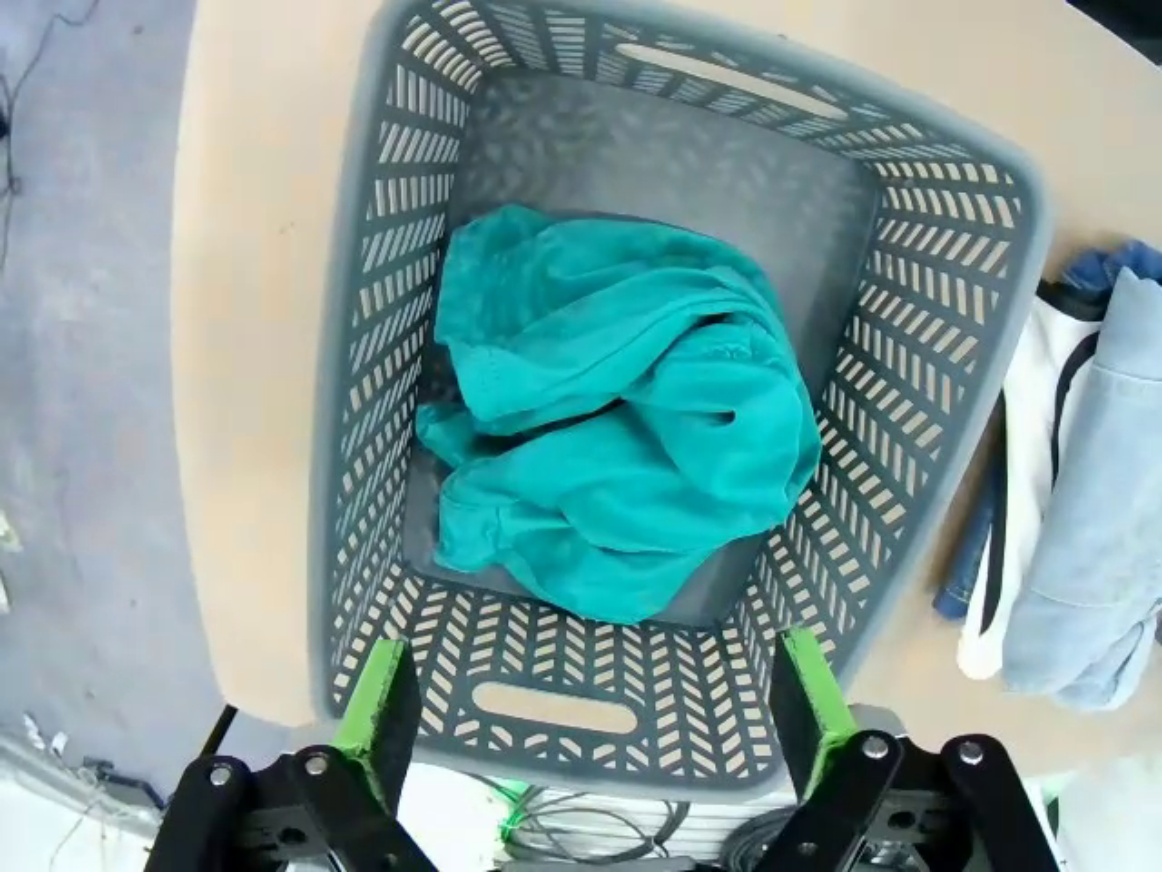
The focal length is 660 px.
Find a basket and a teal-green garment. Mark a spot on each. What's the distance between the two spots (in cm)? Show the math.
Basket: pixel (894, 222), depth ≈ 26.9 cm
Teal-green garment: pixel (630, 431), depth ≈ 27.5 cm
Gap across the image ≈ 15.7 cm
Depth gap = 27.5 - 26.9 = 0.6 cm
Distance = √(gap across the image² + depth gap²) = √(15.7² + 0.6²) = 15.7 cm
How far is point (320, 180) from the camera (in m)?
0.286
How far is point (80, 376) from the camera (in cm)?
124.6
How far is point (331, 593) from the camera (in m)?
0.243
